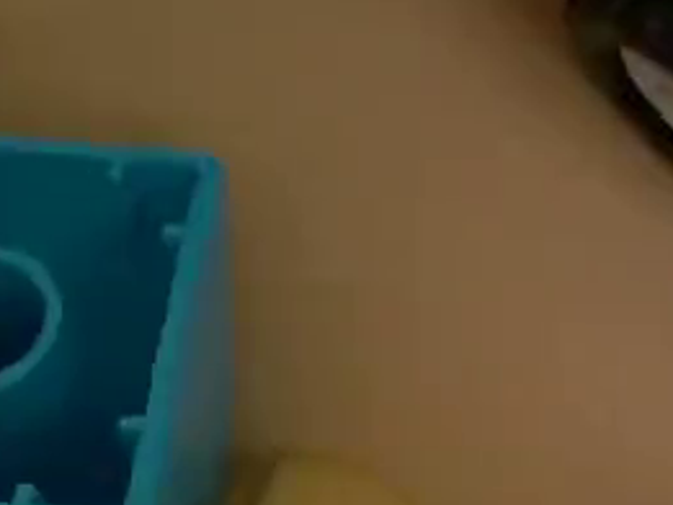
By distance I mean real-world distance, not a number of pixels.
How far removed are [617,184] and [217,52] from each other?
1.46 inches

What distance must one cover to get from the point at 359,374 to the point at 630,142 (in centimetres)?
3.2

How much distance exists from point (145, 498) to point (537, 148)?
0.153ft

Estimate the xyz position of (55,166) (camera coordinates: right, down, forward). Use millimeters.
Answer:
(-21, -6, 78)

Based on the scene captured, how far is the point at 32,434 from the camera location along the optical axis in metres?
0.08

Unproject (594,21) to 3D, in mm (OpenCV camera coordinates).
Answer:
(18, -16, 72)

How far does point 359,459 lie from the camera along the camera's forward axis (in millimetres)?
93

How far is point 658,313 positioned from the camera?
0.09 meters

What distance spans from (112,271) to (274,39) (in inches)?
1.01

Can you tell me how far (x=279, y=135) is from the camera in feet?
0.30

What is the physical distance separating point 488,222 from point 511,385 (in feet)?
0.05

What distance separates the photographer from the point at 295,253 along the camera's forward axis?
9.2 cm

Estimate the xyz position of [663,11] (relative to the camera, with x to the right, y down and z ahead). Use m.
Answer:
(0.021, -0.015, 0.066)

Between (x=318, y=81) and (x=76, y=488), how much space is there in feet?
0.13

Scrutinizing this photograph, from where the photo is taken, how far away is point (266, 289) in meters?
0.09

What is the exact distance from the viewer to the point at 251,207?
0.09 metres

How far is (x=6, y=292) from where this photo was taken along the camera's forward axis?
0.254 ft

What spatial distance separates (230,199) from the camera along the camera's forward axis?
0.303 ft
